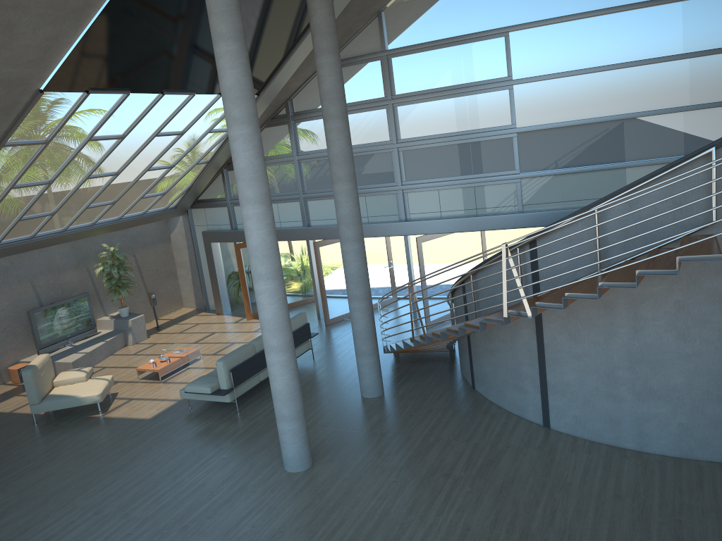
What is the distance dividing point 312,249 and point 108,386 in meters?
5.55

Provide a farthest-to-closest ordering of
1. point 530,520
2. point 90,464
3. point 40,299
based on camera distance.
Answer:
point 40,299
point 90,464
point 530,520

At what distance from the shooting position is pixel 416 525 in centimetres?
660

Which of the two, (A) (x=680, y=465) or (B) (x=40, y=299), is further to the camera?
(B) (x=40, y=299)

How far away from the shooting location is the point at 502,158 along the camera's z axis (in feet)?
40.3

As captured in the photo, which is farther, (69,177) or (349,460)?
(69,177)

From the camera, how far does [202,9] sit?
8779mm

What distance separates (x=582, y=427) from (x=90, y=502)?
248 inches

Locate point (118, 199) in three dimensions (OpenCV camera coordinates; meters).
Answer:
(-5.21, -1.52, 13.44)

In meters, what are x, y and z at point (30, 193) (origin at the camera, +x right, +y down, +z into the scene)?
(-5.74, -1.34, 10.86)

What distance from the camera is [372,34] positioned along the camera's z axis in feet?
41.9

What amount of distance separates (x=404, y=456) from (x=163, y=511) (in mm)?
3028

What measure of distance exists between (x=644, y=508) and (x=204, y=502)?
16.3 ft

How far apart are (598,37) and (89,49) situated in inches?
335

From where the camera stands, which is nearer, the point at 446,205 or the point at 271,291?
the point at 271,291

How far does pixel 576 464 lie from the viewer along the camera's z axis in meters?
7.36

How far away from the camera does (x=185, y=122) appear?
1190cm

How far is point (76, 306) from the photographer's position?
14473 millimetres

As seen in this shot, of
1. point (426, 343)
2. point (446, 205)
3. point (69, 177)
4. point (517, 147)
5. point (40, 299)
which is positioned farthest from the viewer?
point (40, 299)

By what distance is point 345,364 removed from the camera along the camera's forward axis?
11723mm

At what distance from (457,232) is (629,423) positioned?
22.5 ft

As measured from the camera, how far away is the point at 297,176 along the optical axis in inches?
567

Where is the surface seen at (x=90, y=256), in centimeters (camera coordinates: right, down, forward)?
(-663, -34, 1534)
